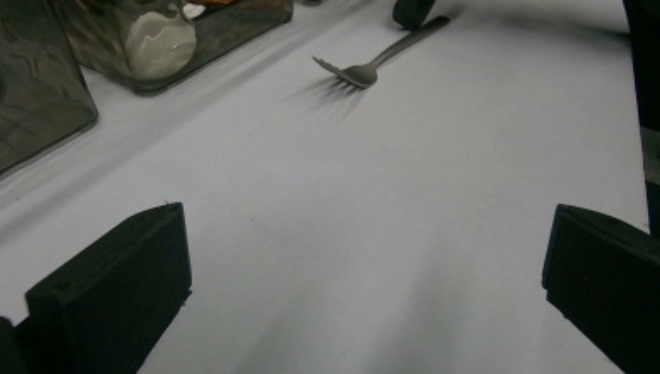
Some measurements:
Measured in 3D, the distance from the spot at x=32, y=36 to the spot at x=305, y=90 is 0.132 metres.
Between the spot at x=149, y=233 and the spot at x=623, y=100, the object deeper in the scene is the spot at x=623, y=100.
In camera coordinates, the spot at x=32, y=36 has a depth of 0.147 metres.
From the lens, the spot at x=5, y=26 is about 0.137 metres away.
The spot at x=305, y=90 appears at a camera distance of 0.229 metres.
The z-distance from the camera to the spot at x=601, y=27 is 0.359 metres.
From the spot at x=149, y=233 to the spot at x=623, y=100 it is 0.327 metres.
From the lens, the spot at x=596, y=327 is about 0.070 metres away.
